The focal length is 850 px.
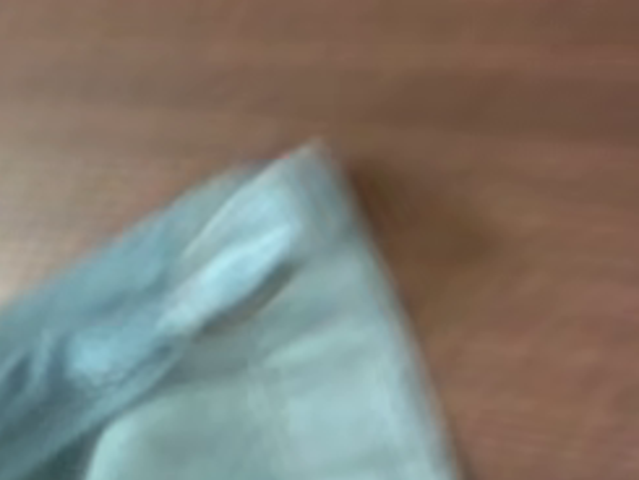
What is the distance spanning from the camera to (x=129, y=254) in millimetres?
215

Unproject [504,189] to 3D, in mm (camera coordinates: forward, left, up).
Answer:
(201, -39, 11)

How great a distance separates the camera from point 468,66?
207 millimetres

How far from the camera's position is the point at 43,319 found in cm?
21.2

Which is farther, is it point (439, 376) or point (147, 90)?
point (147, 90)

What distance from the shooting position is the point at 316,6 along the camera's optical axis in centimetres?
21.8

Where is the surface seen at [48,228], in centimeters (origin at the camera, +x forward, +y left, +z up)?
(22.4, 7.4, 0.4)

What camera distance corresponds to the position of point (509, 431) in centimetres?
19.3

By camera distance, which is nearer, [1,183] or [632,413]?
[632,413]

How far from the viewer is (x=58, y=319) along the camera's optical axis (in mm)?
211

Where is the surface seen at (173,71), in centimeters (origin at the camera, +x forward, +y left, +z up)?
(22.4, 3.9, 4.4)

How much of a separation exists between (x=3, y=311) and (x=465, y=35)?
13.5cm

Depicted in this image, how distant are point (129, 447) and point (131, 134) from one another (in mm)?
82

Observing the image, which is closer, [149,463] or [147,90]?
[149,463]

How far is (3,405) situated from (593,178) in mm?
148

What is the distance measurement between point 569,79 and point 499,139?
0.73 inches

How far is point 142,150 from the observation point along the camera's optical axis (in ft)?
0.729

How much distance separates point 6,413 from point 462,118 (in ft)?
0.435

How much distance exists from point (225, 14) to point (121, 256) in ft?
0.224

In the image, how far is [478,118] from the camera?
0.205 meters

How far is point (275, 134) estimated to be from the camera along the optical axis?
0.705ft
